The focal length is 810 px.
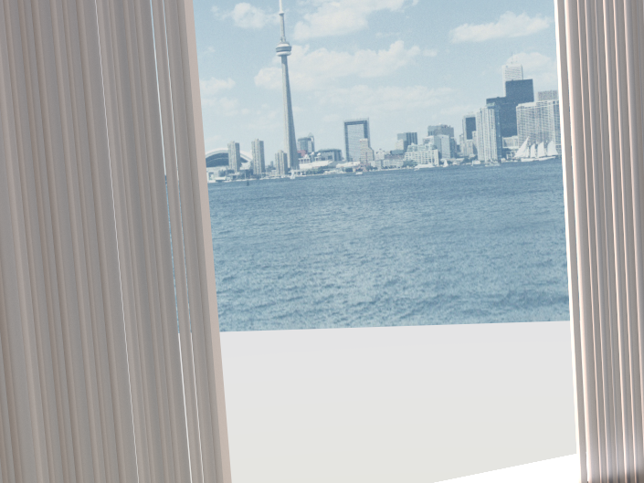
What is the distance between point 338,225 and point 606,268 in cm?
2923

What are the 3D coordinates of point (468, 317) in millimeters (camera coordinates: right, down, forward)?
(5487, 2851, 30839)

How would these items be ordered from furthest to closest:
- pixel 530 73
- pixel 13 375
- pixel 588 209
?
pixel 530 73, pixel 588 209, pixel 13 375

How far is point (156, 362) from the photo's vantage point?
172 centimetres

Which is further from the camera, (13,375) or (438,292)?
(438,292)

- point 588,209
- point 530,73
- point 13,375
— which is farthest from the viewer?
point 530,73

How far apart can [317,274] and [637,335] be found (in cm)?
2954

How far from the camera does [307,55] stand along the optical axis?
3092 cm

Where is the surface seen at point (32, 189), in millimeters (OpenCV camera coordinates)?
(-594, -107, 1634)

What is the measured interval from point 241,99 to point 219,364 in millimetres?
30415

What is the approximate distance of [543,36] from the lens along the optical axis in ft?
96.6

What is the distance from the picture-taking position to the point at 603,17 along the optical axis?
2.07m

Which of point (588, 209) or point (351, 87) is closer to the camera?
point (588, 209)

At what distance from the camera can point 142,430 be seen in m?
1.74

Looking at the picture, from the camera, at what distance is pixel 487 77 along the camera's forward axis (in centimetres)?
2990

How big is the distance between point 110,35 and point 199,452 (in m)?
0.93

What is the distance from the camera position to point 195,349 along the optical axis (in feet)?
5.75

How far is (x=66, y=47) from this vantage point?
1.63m

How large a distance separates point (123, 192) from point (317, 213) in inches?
1171

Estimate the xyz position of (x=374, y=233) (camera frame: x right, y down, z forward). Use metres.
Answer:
(1.98, -0.32, 31.14)

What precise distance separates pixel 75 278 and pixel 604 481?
1.44 meters

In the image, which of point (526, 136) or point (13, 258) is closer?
point (13, 258)

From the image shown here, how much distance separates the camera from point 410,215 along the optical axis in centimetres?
3084
